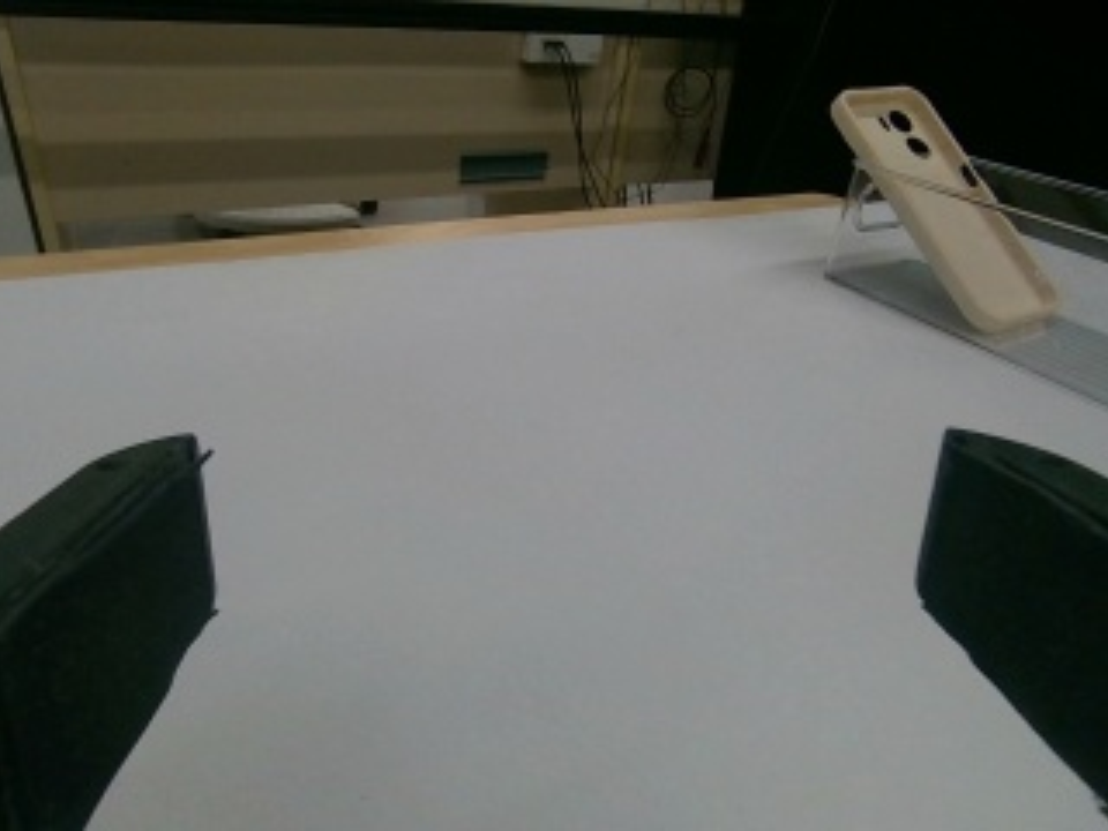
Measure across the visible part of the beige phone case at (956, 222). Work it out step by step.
True span ≈ 17.2 cm
Opposite edges: (869, 92), (1023, 323)
Span in pixels = sqrt((1023 - 869)^2 + (323 - 92)^2) = 278 px
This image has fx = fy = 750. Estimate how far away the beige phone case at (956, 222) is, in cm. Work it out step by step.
Depth = focal length * true span / span in pixels = 750 * 17.2 / 278 = 46.4 cm
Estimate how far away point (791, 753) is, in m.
0.185
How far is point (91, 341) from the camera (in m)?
0.341
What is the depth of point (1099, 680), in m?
0.073
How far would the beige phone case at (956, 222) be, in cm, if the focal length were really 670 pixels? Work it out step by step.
Depth = focal length * true span / span in pixels = 670 * 17.2 / 278 = 41.5 cm
